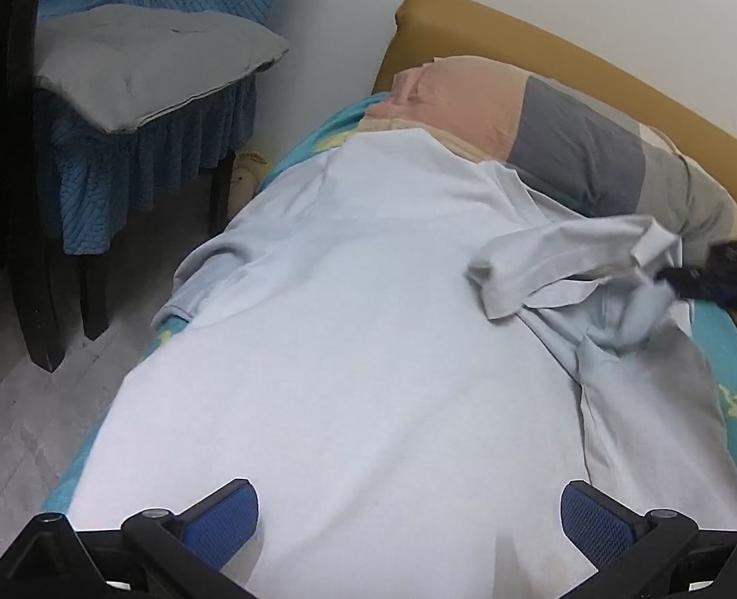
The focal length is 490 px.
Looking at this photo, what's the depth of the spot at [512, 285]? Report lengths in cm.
That's 30.5 centimeters.

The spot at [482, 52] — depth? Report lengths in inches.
I'd say 28.0 inches.

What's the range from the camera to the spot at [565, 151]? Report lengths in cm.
The camera is 49.7 centimeters from the spot at [565, 151].

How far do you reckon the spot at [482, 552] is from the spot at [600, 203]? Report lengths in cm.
44.6 centimeters or so.

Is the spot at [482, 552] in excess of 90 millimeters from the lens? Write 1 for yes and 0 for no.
1

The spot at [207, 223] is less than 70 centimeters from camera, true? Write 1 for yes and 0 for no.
0

